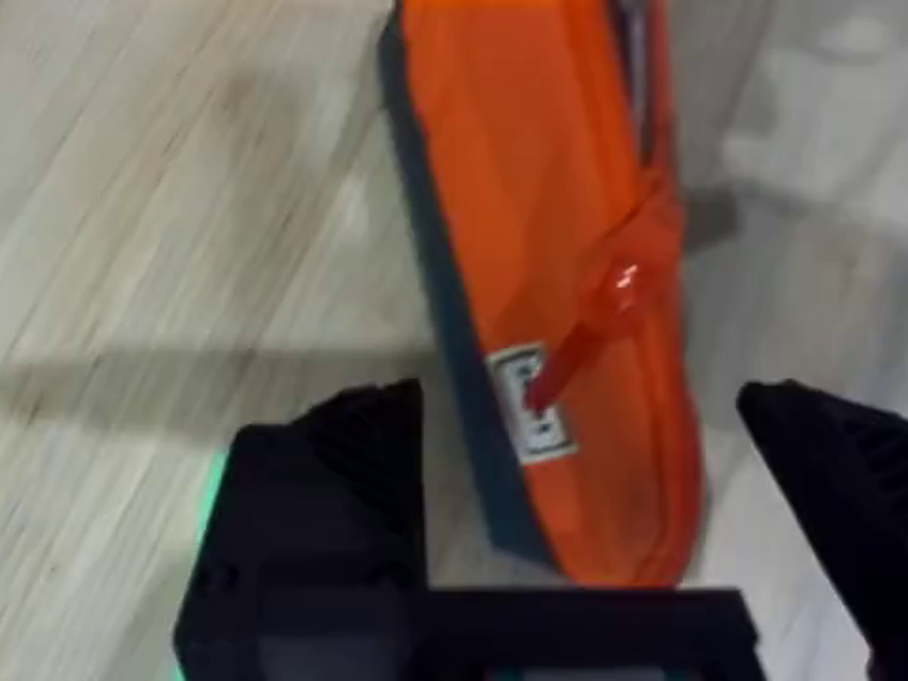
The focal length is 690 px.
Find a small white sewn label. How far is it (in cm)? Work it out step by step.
Location: (540, 436)
Edge pixels: (511, 349), (549, 458)
Size in the image = √((549 - 511)² + (458 - 349)²) = 115 px
True size ≈ 3.5 cm
Depth = focal length · true size / size in the image = 690 · 3.5 / 115 = 21.0 cm
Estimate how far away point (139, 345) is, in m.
0.236
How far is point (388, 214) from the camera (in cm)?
26.1
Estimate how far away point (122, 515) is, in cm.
22.7
